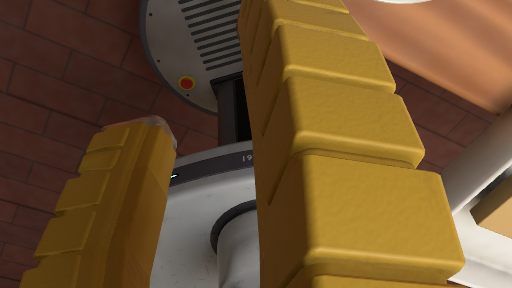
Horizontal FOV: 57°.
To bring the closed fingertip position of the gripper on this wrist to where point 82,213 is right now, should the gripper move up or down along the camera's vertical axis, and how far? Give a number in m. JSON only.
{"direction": "down", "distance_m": 0.025}

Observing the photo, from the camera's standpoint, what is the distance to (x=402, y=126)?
6.0 centimetres

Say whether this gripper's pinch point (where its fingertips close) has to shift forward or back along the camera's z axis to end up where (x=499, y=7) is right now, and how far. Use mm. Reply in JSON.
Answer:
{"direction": "forward", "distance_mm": 317}

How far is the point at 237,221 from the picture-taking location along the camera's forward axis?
23.47 inches

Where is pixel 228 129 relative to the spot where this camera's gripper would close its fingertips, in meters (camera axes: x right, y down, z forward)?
(-0.062, -0.027, 0.999)

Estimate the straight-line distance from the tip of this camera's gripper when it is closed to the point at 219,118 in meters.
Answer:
1.063

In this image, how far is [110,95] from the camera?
161.5cm

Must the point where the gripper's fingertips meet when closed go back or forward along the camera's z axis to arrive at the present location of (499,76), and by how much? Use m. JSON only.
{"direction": "forward", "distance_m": 0.369}

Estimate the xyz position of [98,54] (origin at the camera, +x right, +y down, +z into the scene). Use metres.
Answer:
(-0.502, -0.285, 1.515)

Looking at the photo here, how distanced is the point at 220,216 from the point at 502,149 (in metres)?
0.340

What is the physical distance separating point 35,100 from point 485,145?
1473mm

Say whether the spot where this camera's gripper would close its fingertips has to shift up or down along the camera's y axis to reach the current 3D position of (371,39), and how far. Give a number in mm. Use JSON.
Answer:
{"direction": "up", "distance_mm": 95}

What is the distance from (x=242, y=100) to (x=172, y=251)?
0.624m

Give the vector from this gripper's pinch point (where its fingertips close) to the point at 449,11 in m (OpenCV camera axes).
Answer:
(0.190, -0.119, 0.316)

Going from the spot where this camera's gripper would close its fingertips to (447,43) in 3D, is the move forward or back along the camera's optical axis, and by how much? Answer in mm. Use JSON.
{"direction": "forward", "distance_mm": 339}

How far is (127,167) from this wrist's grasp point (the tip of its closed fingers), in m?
0.037

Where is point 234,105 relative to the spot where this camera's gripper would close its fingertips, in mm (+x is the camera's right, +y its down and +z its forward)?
(-51, -90, 1065)

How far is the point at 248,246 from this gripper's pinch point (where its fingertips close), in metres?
0.439

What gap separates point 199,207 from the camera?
0.600m

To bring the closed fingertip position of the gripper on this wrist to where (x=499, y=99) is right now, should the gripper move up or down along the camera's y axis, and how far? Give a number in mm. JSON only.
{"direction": "up", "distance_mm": 41}
